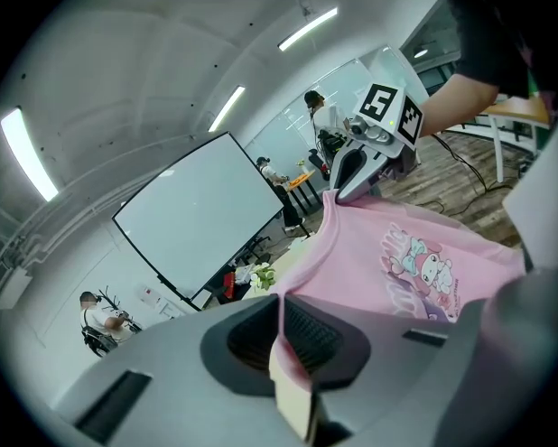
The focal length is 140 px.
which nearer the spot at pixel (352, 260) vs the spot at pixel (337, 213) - The spot at pixel (352, 260)
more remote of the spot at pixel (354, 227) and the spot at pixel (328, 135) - The spot at pixel (328, 135)
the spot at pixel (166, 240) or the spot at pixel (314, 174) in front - The spot at pixel (166, 240)
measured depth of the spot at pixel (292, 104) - 2717 mm
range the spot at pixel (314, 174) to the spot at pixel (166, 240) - 3495 mm
